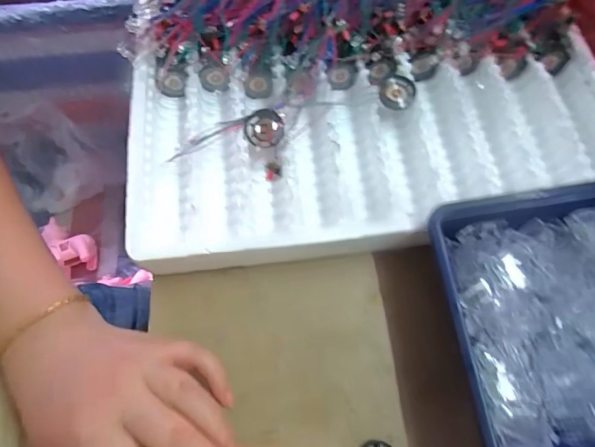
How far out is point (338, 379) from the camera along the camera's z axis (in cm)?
25.0

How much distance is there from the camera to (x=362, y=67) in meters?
0.310

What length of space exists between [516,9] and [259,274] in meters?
0.265

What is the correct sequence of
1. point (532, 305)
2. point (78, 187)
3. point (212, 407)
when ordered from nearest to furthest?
point (212, 407)
point (532, 305)
point (78, 187)

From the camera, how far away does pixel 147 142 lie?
0.283 metres

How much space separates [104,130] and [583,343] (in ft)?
3.443

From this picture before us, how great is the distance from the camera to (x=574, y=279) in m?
0.220

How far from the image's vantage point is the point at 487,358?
21.2 cm

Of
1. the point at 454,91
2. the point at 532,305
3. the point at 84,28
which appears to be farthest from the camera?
the point at 84,28

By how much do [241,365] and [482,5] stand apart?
0.999 feet

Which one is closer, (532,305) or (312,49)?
(532,305)

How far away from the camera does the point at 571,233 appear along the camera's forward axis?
0.744 ft

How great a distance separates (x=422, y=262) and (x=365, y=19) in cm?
18.4

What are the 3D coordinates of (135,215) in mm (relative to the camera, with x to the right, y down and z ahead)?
(-106, -5, 257)

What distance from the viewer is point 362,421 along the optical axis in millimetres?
239

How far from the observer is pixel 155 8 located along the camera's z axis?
0.318m

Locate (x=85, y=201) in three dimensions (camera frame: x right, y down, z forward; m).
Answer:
(-0.560, -0.059, 1.037)

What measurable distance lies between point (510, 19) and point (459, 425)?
0.284 m

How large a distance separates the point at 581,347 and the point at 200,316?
0.737ft

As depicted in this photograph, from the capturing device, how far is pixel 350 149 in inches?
11.99

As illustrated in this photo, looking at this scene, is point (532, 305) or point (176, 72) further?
point (176, 72)

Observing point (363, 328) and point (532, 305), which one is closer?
point (532, 305)

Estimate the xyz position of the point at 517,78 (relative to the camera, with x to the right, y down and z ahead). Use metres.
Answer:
(0.173, -0.114, 0.309)
